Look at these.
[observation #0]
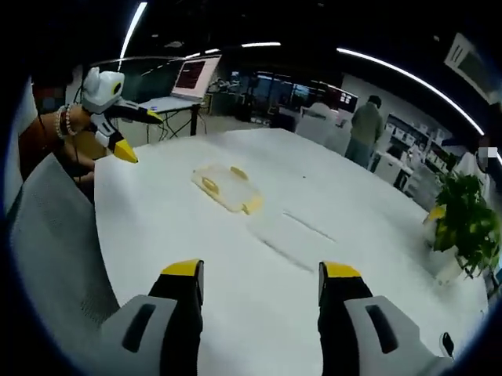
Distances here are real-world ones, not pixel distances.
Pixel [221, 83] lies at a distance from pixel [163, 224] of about 233.7 inches.
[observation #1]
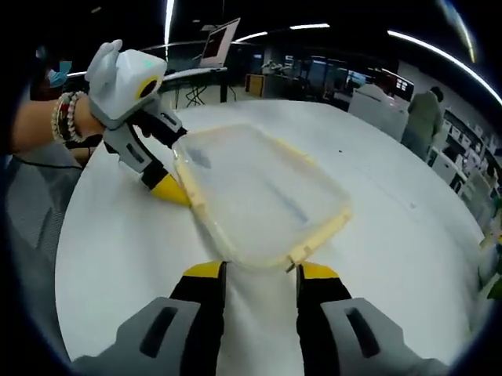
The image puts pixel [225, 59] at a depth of 19.4 inches.
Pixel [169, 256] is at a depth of 5.5 inches.
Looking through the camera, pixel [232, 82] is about 181.1 inches away.
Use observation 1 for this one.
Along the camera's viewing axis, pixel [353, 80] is 131.0 inches out.
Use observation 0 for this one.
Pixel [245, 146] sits 27.3 inches from the camera.
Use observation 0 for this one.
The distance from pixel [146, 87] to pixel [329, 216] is 224.6 inches.
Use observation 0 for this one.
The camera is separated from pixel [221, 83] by 186.8 inches.
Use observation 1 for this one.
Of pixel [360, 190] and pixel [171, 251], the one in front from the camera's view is pixel [171, 251].
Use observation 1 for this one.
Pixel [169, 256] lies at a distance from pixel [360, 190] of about 11.6 inches.
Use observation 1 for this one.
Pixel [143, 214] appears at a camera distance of 6.8 inches.
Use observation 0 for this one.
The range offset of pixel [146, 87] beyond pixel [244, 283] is 128.6 inches.
